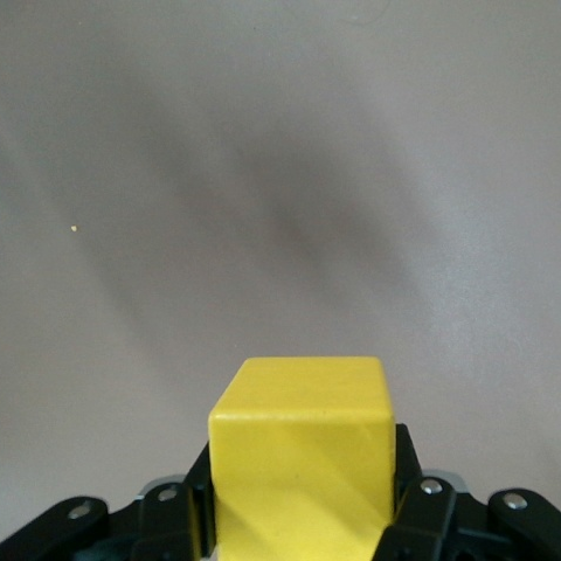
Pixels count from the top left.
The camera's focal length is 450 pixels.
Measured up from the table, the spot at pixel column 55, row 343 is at 0 cm.
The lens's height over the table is 38 cm.
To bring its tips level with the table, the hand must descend 22 cm.
